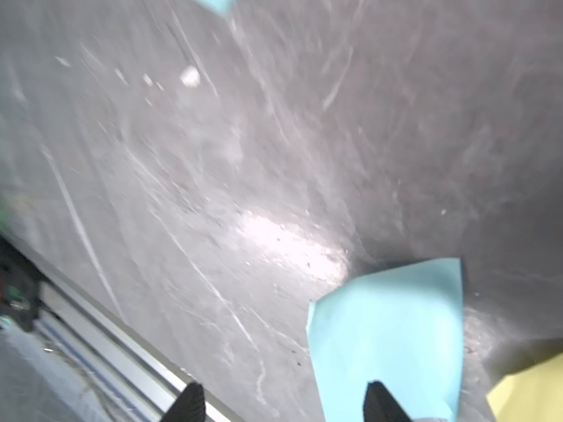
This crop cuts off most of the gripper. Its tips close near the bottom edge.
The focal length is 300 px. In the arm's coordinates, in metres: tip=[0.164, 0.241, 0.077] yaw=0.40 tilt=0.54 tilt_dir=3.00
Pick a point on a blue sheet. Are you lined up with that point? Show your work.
Blue sheet: pixel (385, 327)
Where the gripper would land: (334, 314)
Gap right in the picture ≈ 0.024 m
Gap up in the picture ≈ -0.003 m
Picture right, in the arm's axes = (cos(yaw), sin(yaw)) = (cos(0.40), sin(0.40)) = (0.921, 0.389)
Picture up, in the arm's axes = (-sin(yaw), cos(yaw)) = (-0.389, 0.921)
Move = gap right × picture right + gap up × picture up = 0.024 × (0.921, 0.389) + (-0.003) × (-0.389, 0.921) = (0.023, 0.007) m
New position = tip + move = (0.164, 0.241) + (0.023, 0.007) = (0.187, 0.248) m
Distance to move = √(0.023² + 0.007²) = 0.024 m
Lined up (within 0.02 m)? 0.024 ≥ 0.02, so no
